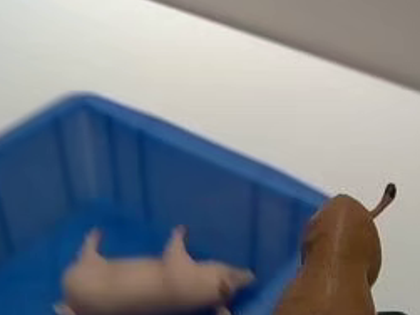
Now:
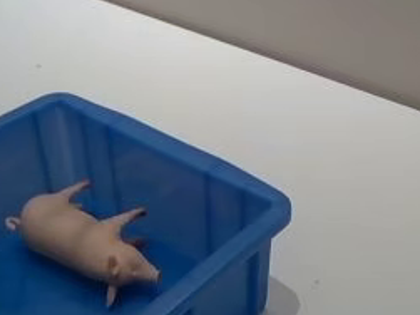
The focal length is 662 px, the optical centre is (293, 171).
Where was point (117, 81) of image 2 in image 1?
[123, 72]
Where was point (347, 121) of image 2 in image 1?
[368, 112]
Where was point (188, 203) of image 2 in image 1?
[231, 213]
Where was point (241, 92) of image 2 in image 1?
[255, 83]
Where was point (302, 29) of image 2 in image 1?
[314, 14]
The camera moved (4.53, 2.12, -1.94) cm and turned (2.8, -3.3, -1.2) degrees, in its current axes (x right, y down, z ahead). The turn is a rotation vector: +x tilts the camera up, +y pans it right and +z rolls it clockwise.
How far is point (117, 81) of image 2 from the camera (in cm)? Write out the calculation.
In image 1: (123, 72)
Lens distortion: small
Corrected for the turn = (123, 72) rotated by (-2.8, 3.3, 1.2) degrees = (166, 103)
Disparity in x = 166 - 117 = 49 px
Pixels from centre = 166 - 293 = -127 px
Depth = (focal length * move right - pixels from centre * move ahead) / disparity = (662 * 4.53 - (-127) * (-1.94)) / 49 = (2998.86 - 246.38) / 49 = 2752.48 / 49 = 56.2 cm
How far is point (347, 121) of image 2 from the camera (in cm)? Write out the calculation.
In image 1: (368, 112)
Lens distortion: small
Corrected for the turn = (368, 112) rotated by (-2.8, 3.3, 1.2) degrees = (408, 146)
Disparity in x = 408 - 347 = 61 px
Pixels from centre = 408 - 293 = 115 px
Depth = (focal length * move right - pixels from centre * move ahead) / disparity = (662 * 4.53 - 115 * (-1.94)) / 61 = (2998.86 - (-223.1)) / 61 = 3221.96 / 61 = 52.8 cm
